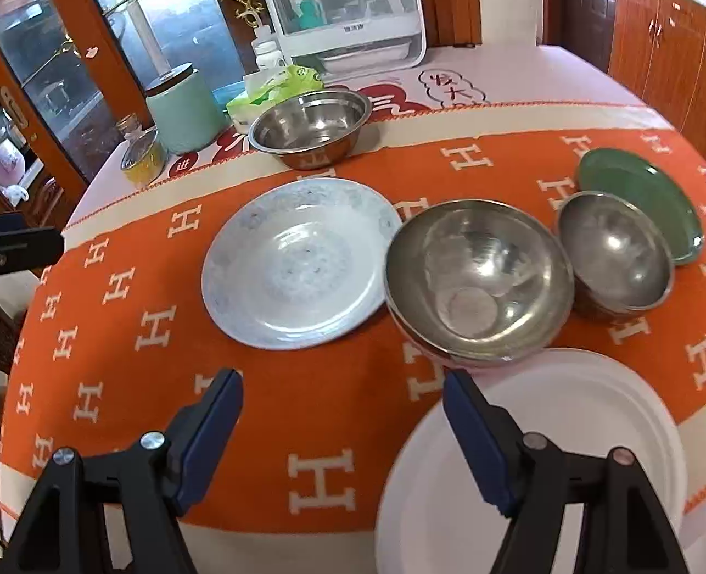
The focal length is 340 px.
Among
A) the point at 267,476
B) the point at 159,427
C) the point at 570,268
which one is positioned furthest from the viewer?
the point at 159,427

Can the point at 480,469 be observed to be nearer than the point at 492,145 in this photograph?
Yes

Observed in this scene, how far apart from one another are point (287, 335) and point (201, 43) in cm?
68.2

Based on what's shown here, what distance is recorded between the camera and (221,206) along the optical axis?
14.86 inches

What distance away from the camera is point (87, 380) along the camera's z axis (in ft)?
0.895

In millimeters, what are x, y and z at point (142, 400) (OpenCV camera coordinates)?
(-192, 105, 252)

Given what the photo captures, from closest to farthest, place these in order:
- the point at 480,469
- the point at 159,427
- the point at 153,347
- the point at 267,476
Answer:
the point at 480,469 → the point at 267,476 → the point at 159,427 → the point at 153,347

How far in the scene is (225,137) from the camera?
48.7cm

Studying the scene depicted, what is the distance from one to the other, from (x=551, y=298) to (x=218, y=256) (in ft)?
0.905

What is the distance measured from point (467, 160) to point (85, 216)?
0.638 metres

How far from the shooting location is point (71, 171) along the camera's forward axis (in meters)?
0.694

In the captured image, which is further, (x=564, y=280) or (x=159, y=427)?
(x=159, y=427)

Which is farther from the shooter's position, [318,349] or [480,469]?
[318,349]

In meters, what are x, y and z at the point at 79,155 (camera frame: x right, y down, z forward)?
(-0.809, -0.392, 0.692)

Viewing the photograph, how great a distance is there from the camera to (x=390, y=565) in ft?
0.481

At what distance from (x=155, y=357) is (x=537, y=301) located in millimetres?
322

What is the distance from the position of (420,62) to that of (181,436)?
68.3 cm

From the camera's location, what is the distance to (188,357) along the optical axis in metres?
0.269

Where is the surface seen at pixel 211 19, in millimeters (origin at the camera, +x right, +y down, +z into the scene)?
(-292, -560, 488)

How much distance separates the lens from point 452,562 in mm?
152

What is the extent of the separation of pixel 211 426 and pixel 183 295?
10.42 inches

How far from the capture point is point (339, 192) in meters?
0.314

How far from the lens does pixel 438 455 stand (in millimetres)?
183
